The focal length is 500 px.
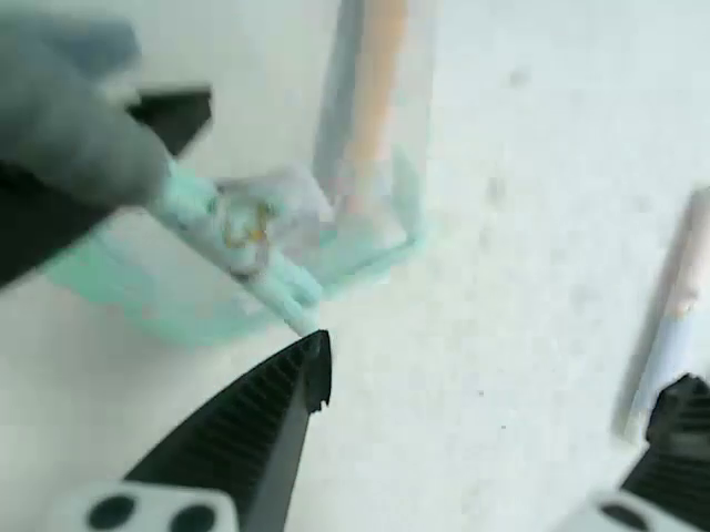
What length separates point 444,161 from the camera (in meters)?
0.267

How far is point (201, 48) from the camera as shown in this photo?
0.284 metres

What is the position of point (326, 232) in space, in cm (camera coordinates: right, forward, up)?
(-2.1, 25.7, 1.8)

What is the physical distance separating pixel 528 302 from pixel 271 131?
162mm

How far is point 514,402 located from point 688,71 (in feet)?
0.699

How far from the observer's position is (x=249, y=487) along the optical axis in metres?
0.082

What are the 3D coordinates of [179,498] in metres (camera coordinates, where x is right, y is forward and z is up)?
(-0.028, 0.076, -0.035)

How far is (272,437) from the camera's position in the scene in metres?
0.094

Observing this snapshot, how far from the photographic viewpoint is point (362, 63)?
0.923ft

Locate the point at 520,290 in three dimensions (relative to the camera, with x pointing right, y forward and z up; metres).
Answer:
(0.077, 0.252, -0.012)

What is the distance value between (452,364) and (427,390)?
18 mm

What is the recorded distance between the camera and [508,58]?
0.283 metres

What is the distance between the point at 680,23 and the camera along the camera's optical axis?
0.955 ft

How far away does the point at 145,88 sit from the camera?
0.907ft

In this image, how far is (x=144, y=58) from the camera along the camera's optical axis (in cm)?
28.1

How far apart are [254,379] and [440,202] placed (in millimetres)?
174

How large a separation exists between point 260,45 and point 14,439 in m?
0.237

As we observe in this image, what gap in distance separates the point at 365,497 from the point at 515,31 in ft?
0.858
